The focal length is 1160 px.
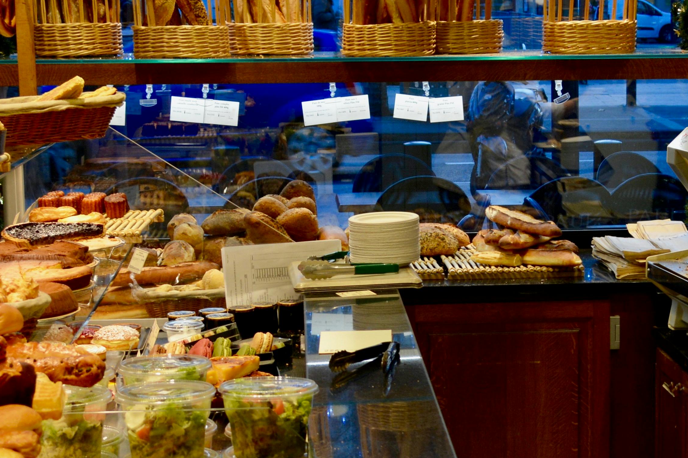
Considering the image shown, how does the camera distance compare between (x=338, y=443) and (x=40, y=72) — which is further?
(x=40, y=72)

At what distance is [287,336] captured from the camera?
3331 mm

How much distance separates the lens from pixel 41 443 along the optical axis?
6.80ft

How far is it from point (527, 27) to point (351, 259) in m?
1.91

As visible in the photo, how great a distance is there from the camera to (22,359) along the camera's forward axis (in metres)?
2.31

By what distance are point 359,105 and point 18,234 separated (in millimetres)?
2272

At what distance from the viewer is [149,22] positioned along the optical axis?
4727 millimetres

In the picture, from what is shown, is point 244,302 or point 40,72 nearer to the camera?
point 244,302

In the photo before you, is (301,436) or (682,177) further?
(682,177)

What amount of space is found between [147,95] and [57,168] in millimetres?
1329

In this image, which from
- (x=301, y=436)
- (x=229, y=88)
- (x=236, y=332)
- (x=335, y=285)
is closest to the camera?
(x=301, y=436)

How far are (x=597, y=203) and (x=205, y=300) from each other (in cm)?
248

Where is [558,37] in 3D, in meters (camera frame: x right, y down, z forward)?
(0.87, -0.78, 4.71)

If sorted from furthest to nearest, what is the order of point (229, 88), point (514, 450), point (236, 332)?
point (229, 88) > point (514, 450) > point (236, 332)

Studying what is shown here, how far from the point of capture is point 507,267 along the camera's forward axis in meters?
4.57

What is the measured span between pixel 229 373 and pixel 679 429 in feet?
6.86

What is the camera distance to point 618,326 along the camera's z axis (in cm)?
448

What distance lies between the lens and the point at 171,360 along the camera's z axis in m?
2.58

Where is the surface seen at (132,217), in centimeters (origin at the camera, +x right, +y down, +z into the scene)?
(-72, -4, 398)

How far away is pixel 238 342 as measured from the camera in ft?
10.4

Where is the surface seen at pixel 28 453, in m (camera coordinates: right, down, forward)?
(-0.54, 0.39, 2.03)

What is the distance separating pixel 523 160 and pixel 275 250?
76.9 inches

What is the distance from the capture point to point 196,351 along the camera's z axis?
9.83 feet
